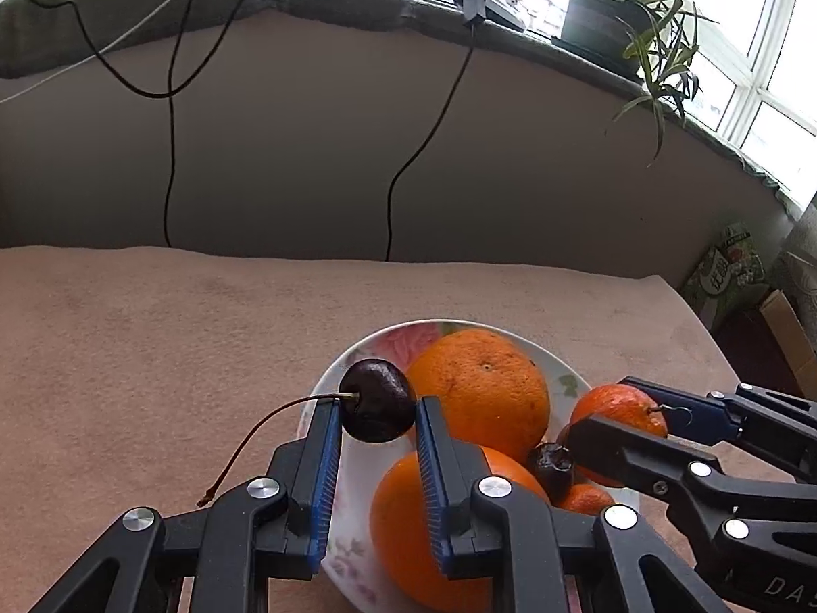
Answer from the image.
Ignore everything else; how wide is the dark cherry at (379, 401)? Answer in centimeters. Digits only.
2.2
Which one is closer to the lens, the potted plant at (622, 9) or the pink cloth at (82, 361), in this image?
pink cloth
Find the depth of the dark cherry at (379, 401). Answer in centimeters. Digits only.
11.6
